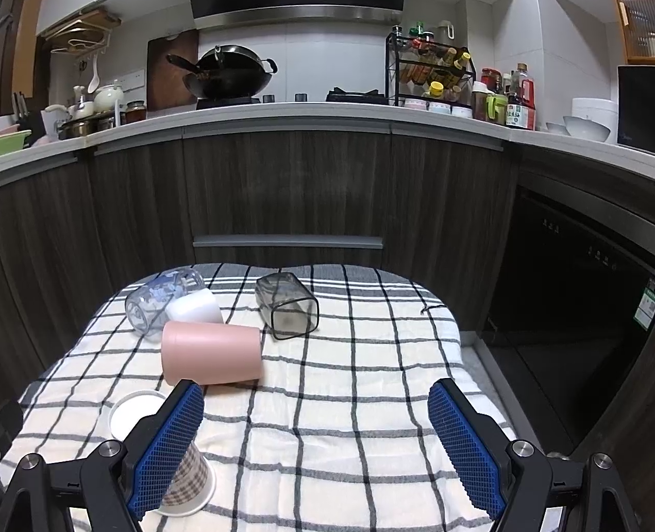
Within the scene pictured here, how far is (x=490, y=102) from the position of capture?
89.5cm

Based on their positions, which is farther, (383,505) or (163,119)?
(163,119)

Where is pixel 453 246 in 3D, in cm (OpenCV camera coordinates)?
(39.8, -6.6, 95.0)

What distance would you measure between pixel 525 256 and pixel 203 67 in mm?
1150

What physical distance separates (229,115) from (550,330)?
1.02 m

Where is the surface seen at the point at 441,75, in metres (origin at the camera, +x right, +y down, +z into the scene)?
(0.472, -0.793, 1.082)

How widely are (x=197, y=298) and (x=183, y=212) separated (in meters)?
0.63

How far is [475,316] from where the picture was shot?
3.425ft

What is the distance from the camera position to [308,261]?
0.97 m

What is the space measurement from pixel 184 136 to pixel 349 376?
0.81 m

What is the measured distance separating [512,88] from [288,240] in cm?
93.2

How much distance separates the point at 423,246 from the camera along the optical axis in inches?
37.56

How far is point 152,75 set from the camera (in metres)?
1.16

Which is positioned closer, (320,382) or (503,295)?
(320,382)

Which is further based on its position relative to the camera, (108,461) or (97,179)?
(97,179)

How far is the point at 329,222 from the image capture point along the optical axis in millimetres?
931

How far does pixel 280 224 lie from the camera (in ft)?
3.06

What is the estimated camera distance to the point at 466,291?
1007 mm

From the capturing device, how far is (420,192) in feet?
2.91

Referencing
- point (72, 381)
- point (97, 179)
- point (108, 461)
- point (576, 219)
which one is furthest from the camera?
point (97, 179)

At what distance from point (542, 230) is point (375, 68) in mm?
1001

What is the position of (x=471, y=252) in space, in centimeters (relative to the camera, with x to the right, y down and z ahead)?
(46.2, -5.1, 95.2)

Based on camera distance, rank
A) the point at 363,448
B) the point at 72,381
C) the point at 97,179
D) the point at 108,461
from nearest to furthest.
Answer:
the point at 108,461 → the point at 363,448 → the point at 72,381 → the point at 97,179
